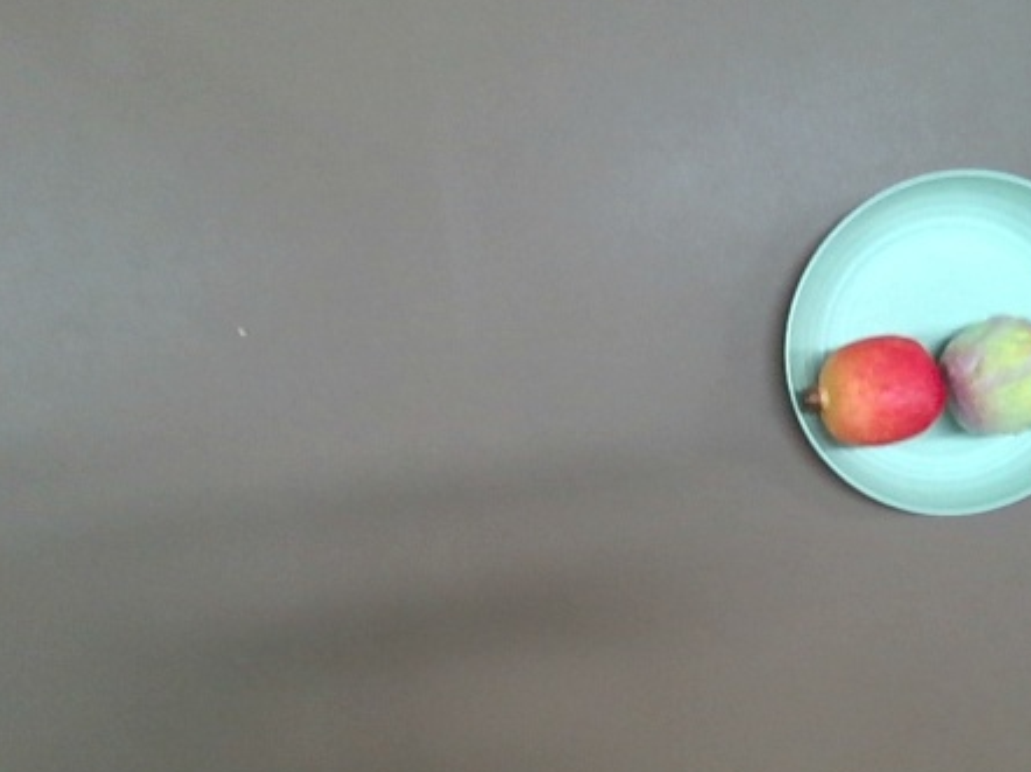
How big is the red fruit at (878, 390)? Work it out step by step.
Real size ≈ 7.6 cm
Opposite edges: (821, 420), (934, 363)
Apparent size = sqrt((934 - 821)^2 + (420 - 363)^2) = 127 px
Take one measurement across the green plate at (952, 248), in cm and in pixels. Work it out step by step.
Real size ≈ 22.5 cm
Opposite edges: (957, 171), (957, 514)
Apparent size = 514 - 171 = 343 px
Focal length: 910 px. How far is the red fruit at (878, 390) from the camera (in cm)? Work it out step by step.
Depth = focal length * real size / apparent size = 910 * 7.6 / 127 = 54.5 cm
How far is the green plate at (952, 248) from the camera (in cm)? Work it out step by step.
Depth = focal length * real size / apparent size = 910 * 22.5 / 343 = 59.7 cm
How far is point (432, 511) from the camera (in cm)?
65.5
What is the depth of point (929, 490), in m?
0.617
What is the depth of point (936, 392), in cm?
55.5
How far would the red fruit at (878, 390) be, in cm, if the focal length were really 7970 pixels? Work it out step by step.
Depth = focal length * real size / apparent size = 7970 * 7.6 / 127 = 476.9 cm
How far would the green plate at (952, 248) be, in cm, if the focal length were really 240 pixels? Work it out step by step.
Depth = focal length * real size / apparent size = 240 * 22.5 / 343 = 15.7 cm
